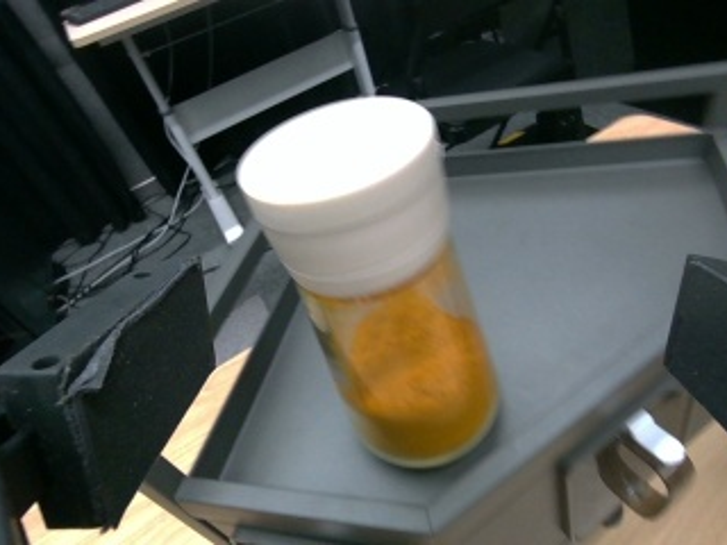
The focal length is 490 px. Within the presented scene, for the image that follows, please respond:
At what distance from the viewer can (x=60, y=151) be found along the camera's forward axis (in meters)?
1.85

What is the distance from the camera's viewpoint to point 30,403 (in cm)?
6.3

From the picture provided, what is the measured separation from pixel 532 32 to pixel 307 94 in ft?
3.72

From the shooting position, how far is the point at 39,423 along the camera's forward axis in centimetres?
6.4

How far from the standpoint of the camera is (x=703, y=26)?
100.7 centimetres

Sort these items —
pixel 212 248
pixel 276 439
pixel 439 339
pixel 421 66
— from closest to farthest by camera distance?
1. pixel 439 339
2. pixel 276 439
3. pixel 421 66
4. pixel 212 248

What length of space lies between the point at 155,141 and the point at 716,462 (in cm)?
214.6

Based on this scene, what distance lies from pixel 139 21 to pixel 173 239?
0.72 meters

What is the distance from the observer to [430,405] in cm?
14.9

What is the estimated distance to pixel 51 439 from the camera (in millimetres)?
65

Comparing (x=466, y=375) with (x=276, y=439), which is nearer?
(x=466, y=375)

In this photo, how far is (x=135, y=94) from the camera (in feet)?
6.48

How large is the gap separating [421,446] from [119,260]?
1912 millimetres

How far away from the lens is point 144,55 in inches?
75.00

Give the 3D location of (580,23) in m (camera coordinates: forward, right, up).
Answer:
(1.206, 0.550, 0.630)

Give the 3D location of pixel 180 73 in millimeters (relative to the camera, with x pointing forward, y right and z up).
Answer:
(2002, -720, 788)

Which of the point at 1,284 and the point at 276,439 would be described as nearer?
the point at 276,439
